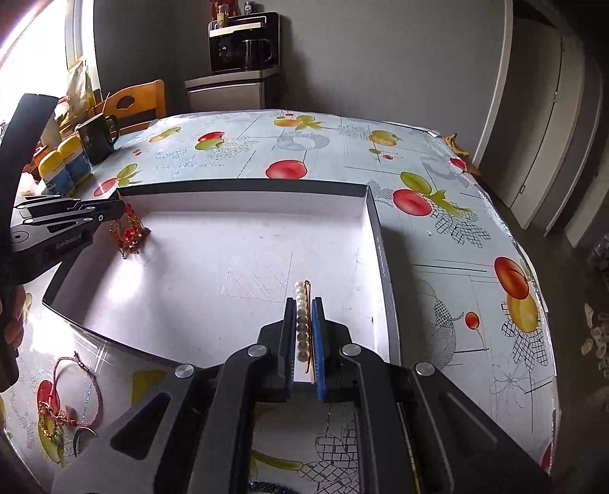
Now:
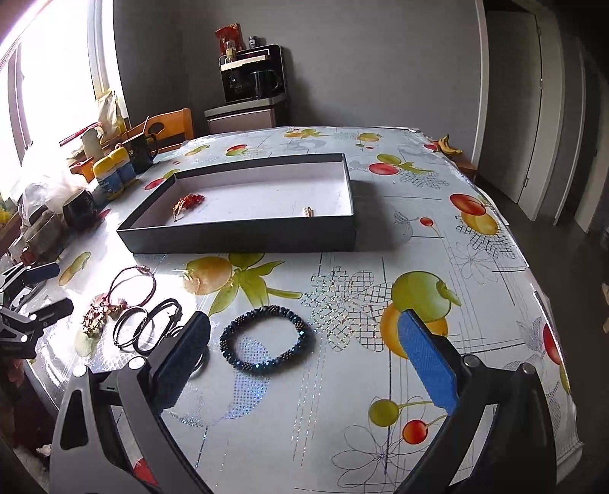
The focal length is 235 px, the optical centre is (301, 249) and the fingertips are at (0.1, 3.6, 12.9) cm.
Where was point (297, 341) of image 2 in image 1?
out of view
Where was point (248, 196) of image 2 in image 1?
[221, 242]
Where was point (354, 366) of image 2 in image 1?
out of view
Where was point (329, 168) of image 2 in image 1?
[342, 202]
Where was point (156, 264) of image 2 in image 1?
[96, 360]
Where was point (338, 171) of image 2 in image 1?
[355, 209]
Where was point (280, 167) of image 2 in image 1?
[272, 196]
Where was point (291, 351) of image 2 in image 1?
out of view
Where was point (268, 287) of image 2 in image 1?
[255, 451]
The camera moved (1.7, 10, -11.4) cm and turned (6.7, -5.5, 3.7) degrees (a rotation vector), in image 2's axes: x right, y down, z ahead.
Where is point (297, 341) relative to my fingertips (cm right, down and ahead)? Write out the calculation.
In image 1: out of view, so can't triangulate
Depth by eye ≈ 15.8 cm
Right of the camera ≈ -0.3 cm
Down from the camera ≈ 6.6 cm
From the fingertips = (right, down, depth) - fingertips = (-0.3, 6.6, 15.8) - (0.1, 3.6, 12.9) = (-0.4, 3.0, 2.9) cm
Would the fingertips close on that exact spot? no
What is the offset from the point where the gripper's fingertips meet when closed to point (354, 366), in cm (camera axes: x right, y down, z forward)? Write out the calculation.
In image 1: out of view, so can't triangulate
Depth by eye ≈ 14.0 cm
Right of the camera ≈ 3.5 cm
Down from the camera ≈ 7.9 cm
From the fingertips = (right, down, depth) - fingertips = (3.5, 7.9, 14.0) - (0.1, 3.6, 12.9) = (3.4, 4.3, 1.1) cm
Would the fingertips close on that exact spot? no
